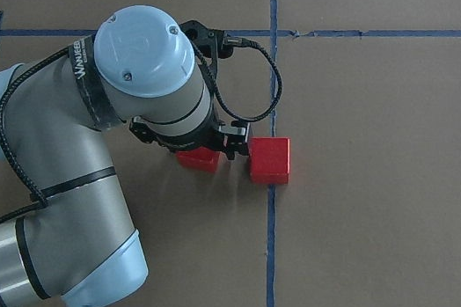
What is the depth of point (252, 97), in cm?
86.0
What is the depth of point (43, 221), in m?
0.52
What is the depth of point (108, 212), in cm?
52.9
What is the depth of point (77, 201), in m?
0.52
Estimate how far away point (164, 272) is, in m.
0.78
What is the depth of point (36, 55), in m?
0.88
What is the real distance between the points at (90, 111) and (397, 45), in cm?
50.0
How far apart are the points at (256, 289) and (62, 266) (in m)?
0.31
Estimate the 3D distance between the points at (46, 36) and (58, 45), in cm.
2.3
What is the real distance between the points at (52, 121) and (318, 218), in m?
0.40
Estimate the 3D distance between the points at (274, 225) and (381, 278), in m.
0.15
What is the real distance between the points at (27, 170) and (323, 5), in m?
0.52
